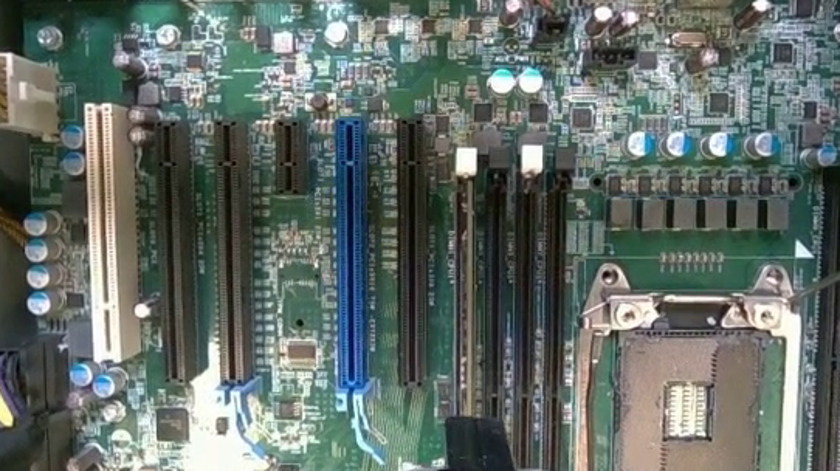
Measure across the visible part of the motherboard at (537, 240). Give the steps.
Physical size ≈ 27.1 cm
Opposite edges: (33, 266), (821, 226)
Size in pixels = sqrt((821 - 33)^2 + (266 - 226)^2) = 789 px
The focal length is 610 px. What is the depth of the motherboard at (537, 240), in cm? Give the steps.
Depth = focal length * physical size / size in pixels = 610 * 27.1 / 789 = 21.0 cm
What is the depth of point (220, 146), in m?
0.205
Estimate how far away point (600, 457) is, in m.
0.213
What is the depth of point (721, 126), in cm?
20.5
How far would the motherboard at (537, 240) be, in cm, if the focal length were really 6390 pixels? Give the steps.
Depth = focal length * physical size / size in pixels = 6390 * 27.1 / 789 = 219.5 cm
